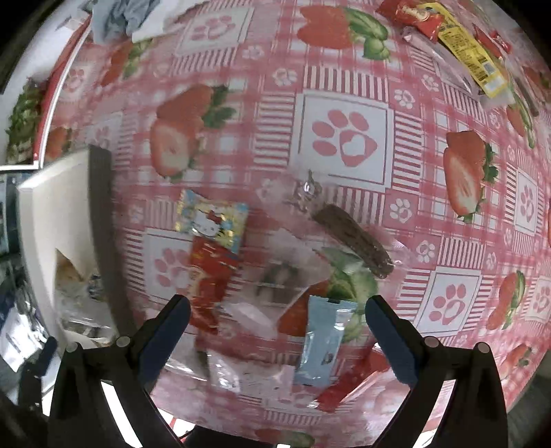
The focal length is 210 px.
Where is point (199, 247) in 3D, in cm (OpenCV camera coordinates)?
(-7.2, 1.1, 18.8)

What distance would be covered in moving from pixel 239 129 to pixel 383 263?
0.557 feet

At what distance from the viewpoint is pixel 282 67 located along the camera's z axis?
0.157 m

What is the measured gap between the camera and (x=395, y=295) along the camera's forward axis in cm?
17.5

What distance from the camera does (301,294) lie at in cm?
18.4

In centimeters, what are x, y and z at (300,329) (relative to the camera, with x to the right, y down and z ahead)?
(2.2, 9.0, 18.9)

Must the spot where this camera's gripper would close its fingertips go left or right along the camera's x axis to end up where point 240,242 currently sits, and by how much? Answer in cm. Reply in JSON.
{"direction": "left", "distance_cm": 3.3}

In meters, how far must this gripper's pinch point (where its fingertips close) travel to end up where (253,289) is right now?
0.065

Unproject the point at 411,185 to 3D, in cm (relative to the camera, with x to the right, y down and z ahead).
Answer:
(12.1, -4.5, 16.1)

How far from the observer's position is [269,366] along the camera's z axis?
203 mm

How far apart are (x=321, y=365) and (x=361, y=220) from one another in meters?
0.151

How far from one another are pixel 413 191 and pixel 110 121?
1.168 feet

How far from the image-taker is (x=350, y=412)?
0.666 ft

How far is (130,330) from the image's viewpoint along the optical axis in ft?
0.662

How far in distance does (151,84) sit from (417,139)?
293mm

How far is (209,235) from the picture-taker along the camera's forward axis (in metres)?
0.186

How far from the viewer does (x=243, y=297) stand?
0.191 metres

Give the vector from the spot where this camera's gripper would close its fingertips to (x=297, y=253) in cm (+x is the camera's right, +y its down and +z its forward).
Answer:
(1.6, -2.1, 5.1)

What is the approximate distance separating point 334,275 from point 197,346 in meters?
0.171

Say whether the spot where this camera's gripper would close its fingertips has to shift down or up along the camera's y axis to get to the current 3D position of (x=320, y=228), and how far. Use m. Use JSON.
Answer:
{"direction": "up", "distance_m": 0.042}

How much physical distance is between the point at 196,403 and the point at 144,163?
333mm

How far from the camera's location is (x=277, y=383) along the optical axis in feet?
0.677
